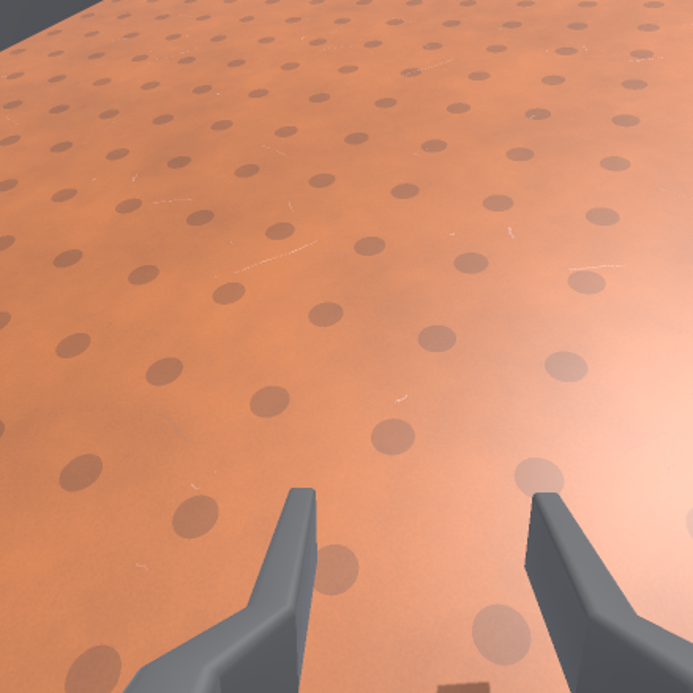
Depth of the spot at (509,273) from the viewer? (in meters) Digits only. 0.206
Depth of the spot at (496,400) from the viewer? (in meters) Digits only. 0.168
Depth of the spot at (475,232) from the viewer? (in meters) Digits only. 0.225
